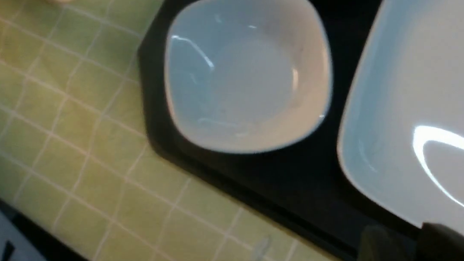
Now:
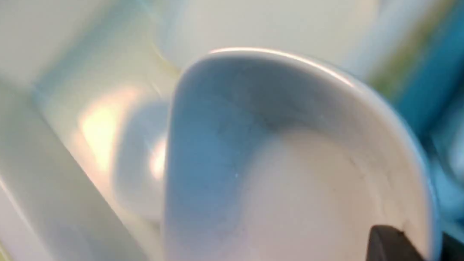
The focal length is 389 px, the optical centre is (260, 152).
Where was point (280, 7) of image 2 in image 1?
out of view
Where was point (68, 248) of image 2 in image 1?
out of view
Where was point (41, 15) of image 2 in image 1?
out of view
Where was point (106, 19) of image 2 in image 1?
out of view
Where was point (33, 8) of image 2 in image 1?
out of view
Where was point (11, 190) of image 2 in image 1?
out of view
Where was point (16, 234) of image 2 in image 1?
out of view
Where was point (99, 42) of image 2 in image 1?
out of view
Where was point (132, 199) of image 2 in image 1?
out of view
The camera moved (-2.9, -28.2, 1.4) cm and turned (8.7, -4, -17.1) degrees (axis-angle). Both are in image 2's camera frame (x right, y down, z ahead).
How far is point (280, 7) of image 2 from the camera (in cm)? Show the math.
Match in image 1: out of view, so can't triangulate
Depth by eye: about 47.5 cm
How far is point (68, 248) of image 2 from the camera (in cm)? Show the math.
Match in image 1: out of view, so can't triangulate
Depth by eye: about 31.4 cm
